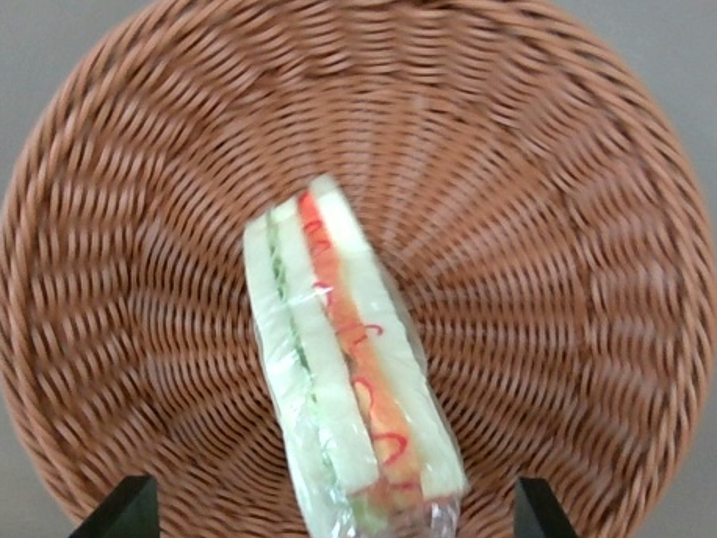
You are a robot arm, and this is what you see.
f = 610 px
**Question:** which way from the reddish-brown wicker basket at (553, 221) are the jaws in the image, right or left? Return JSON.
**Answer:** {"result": "left"}

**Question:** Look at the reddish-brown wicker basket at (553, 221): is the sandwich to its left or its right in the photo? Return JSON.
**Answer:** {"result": "left"}

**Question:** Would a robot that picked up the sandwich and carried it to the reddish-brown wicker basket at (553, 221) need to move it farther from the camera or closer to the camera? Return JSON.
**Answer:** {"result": "farther"}

